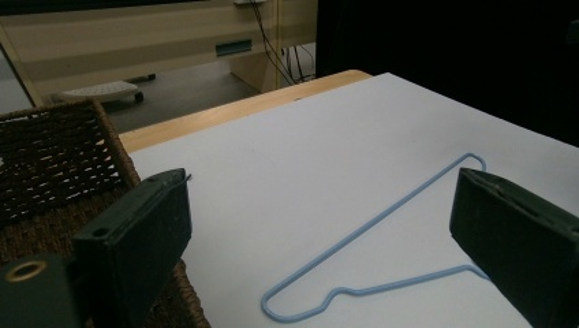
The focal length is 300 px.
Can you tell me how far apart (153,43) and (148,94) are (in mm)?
583

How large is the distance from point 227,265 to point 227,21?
150.6 cm

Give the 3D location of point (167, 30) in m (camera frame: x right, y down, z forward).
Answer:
(-0.568, -0.619, 1.366)

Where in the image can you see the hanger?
(381,219)

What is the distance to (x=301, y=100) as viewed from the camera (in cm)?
58.7

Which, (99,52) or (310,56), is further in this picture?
(310,56)

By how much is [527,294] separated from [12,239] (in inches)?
16.21

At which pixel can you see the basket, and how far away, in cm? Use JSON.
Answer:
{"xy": [62, 157], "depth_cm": 31.6}

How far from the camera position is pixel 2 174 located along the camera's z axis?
0.292 meters

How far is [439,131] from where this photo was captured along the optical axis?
51.1 cm

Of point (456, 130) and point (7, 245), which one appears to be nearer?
point (7, 245)

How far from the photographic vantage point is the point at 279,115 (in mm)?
534

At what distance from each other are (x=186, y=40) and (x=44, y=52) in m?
0.567

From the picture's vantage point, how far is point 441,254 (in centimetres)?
31.4

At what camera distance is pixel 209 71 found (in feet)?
7.203

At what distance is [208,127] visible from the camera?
522 mm

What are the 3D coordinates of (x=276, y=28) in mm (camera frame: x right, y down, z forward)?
(-75, -768, 1667)

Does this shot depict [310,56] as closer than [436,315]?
No

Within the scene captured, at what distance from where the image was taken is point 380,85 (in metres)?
0.657
